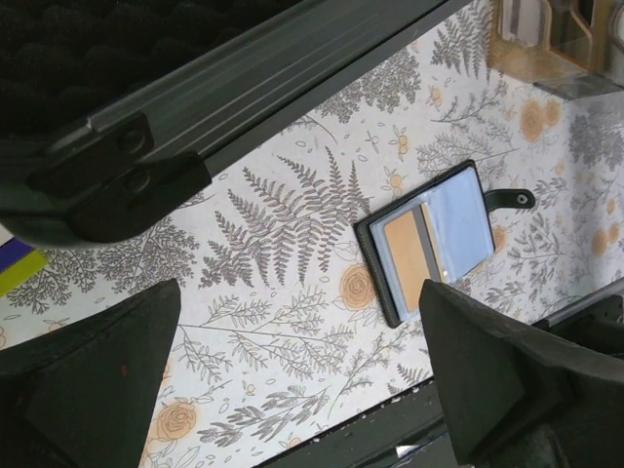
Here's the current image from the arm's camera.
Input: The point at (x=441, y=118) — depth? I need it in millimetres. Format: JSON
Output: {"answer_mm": 397}
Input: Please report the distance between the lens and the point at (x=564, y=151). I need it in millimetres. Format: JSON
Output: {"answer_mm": 507}
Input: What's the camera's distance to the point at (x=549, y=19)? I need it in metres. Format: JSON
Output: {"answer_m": 0.43}
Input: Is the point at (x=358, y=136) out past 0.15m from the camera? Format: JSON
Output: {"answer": true}
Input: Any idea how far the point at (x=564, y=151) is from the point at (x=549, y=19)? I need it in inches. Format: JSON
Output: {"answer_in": 6}
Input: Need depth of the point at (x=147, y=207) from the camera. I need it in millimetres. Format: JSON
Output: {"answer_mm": 107}
